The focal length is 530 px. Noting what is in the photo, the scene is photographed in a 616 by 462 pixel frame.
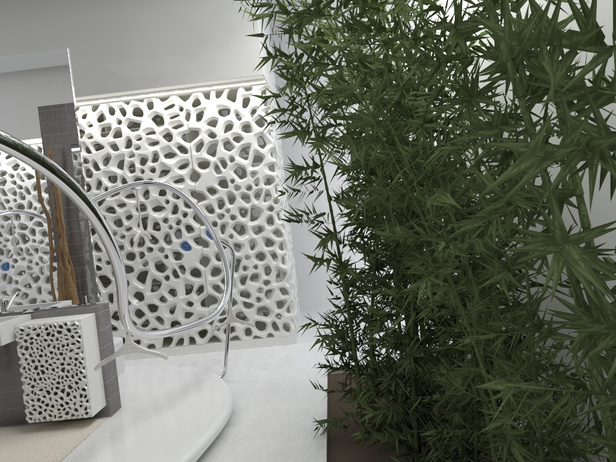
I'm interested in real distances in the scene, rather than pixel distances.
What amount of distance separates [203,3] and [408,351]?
473 cm

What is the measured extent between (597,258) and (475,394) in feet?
3.07

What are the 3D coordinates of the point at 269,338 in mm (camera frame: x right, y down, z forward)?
(-466, 1296, 6401)

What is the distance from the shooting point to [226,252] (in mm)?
6386

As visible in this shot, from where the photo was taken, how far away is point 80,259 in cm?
416

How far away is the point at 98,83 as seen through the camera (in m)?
5.97

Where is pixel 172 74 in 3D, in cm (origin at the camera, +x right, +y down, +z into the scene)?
(-150, -174, 593)

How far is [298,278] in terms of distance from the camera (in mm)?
8644

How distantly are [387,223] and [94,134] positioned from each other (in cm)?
488

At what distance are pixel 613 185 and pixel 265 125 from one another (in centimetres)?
533

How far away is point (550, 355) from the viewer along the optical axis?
166cm

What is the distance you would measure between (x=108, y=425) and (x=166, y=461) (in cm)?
95

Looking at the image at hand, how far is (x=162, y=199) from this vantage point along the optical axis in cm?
639

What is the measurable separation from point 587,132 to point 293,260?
6378 mm

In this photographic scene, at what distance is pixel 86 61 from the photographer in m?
5.97

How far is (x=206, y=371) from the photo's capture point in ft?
16.6

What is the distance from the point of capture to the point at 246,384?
5003mm

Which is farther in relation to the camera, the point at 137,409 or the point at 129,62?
the point at 129,62

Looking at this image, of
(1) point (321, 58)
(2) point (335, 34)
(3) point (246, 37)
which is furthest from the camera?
(3) point (246, 37)

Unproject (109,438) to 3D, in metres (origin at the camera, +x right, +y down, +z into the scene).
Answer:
(-1.35, 1.42, 3.64)

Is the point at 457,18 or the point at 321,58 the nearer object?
the point at 457,18

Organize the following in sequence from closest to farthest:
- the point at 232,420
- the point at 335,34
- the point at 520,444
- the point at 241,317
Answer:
the point at 520,444
the point at 335,34
the point at 232,420
the point at 241,317

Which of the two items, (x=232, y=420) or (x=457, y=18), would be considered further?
(x=232, y=420)
